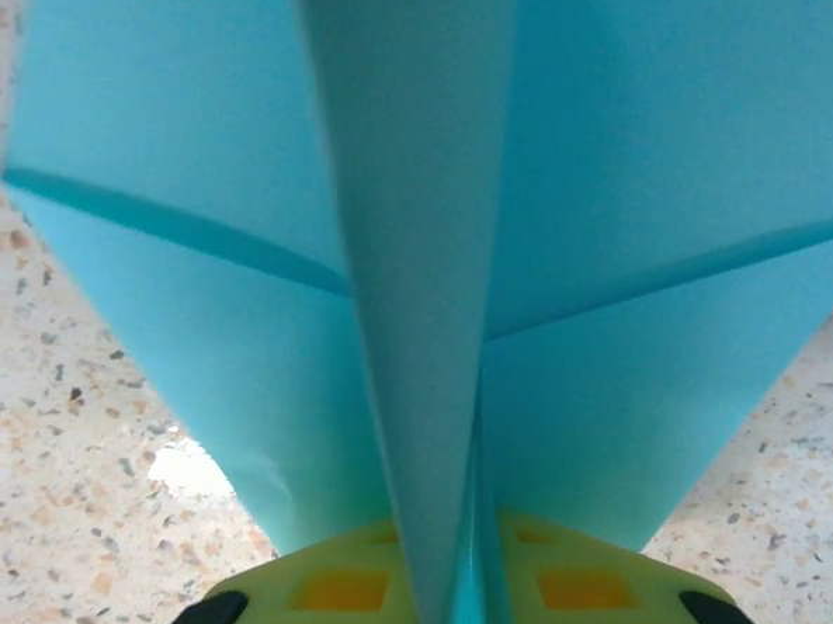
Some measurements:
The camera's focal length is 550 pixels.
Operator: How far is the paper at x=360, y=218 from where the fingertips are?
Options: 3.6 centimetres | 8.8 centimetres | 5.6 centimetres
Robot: 5.6 centimetres
